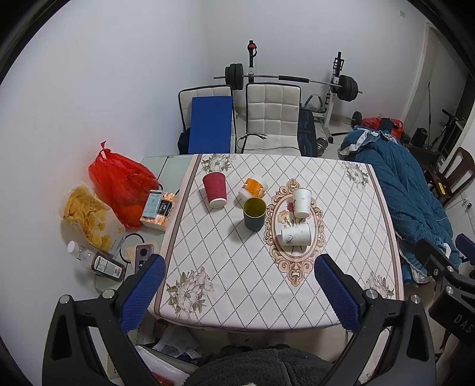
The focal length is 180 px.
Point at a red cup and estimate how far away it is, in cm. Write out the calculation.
Position in the image: (215, 180)
Edge pixels: (213, 171), (216, 207)
Size in the image = sqrt((216 - 213)**2 + (207 - 171)**2) = 36 px
Real size ~ 12.8 cm
Distance from the camera = focal length * real size / size in the image = 180 * 12.8 / 36 = 64.0 cm
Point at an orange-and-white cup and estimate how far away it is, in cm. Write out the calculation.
Position in the image: (254, 186)
Edge pixels: (244, 184), (263, 195)
Size in the image = sqrt((263 - 244)**2 + (195 - 184)**2) = 22 px
Real size ~ 8.0 cm
Distance from the camera = focal length * real size / size in the image = 180 * 8.0 / 22 = 65.5 cm
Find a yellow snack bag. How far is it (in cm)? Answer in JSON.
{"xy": [89, 216], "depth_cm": 43.6}
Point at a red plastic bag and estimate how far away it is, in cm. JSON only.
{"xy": [122, 181], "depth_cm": 55.1}
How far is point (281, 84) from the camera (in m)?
1.08
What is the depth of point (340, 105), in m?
2.01
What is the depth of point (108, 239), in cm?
52.3
